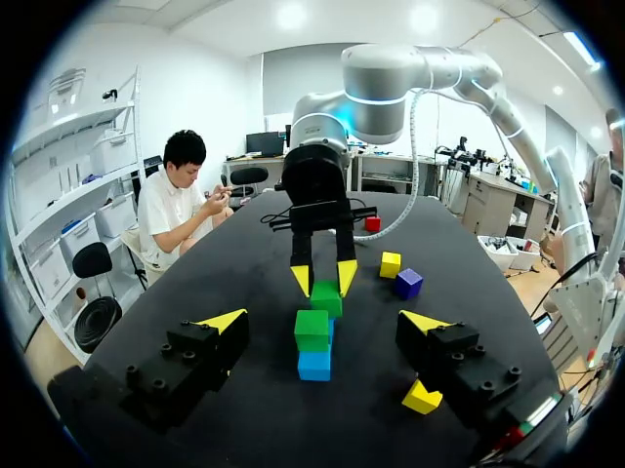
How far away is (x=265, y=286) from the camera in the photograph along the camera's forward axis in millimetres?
311

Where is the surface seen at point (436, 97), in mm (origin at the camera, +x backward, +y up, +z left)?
(-2146, 2065, -1672)

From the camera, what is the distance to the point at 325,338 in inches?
6.68

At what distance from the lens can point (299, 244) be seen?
24.8 cm

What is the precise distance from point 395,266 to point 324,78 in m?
3.345

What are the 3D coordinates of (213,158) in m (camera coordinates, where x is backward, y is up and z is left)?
(-2.314, 1.065, 1.446)

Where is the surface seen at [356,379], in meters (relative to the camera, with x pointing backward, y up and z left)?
(-0.175, -0.148, -0.036)

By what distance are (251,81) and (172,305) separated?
3799mm

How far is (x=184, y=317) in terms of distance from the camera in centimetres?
23.8

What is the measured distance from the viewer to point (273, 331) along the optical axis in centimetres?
23.5

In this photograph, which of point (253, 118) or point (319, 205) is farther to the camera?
point (253, 118)

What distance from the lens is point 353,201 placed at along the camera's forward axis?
664 millimetres

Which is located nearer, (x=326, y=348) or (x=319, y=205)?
(x=326, y=348)

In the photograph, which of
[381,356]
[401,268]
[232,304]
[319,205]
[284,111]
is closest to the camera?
[381,356]

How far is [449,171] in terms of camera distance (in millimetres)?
2158

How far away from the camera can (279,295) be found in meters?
0.293

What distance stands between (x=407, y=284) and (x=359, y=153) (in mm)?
2546

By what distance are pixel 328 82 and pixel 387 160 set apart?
1.558m

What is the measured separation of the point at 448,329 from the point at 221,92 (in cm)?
328.5

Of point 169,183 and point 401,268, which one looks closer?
point 401,268

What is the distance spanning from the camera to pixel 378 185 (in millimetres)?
2802

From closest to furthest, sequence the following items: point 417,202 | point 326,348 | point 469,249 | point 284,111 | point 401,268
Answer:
point 326,348
point 401,268
point 469,249
point 417,202
point 284,111

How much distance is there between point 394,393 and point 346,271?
14.5cm
